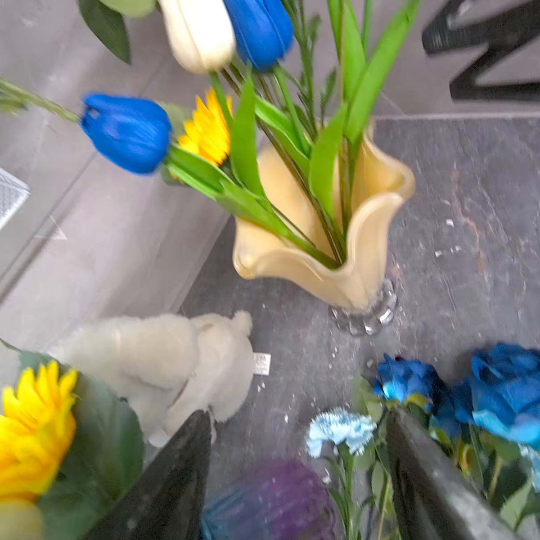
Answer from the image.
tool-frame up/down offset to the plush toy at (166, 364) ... 4.5 inches down
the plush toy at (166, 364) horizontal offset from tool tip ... 4.7 inches to the left
